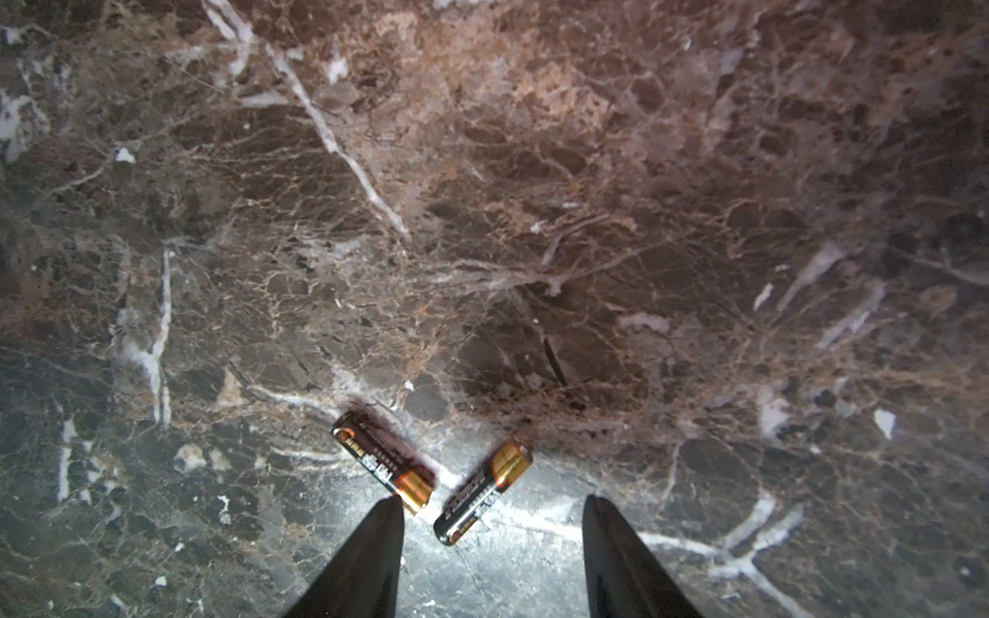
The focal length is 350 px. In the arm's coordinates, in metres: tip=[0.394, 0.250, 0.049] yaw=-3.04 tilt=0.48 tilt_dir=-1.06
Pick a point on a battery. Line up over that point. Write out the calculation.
Battery: at (506, 464)
Where the gripper would land: (500, 479)
Error right in the image ≈ 0.001 m
Error up in the image ≈ 0.004 m
Image right, in the arm's axes = (cos(yaw), sin(yaw)) = (cos(-3.04), sin(-3.04)) = (-0.995, -0.101)
Image up, in the arm's axes = (-sin(yaw), cos(yaw)) = (0.101, -0.995)
Move = error right × image right + error up × image up = 0.001 × (-0.995, -0.101) + 0.004 × (0.101, -0.995) = (-0.001, -0.004) m
Goal = tip + move = (0.394, 0.250) + (-0.001, -0.004) = (0.393, 0.246) m
Distance to move = √((-0.001)² + (-0.004)²) = 0.004 m
Already lined up (within 0.02 m)? 0.004 < 0.02, so yes
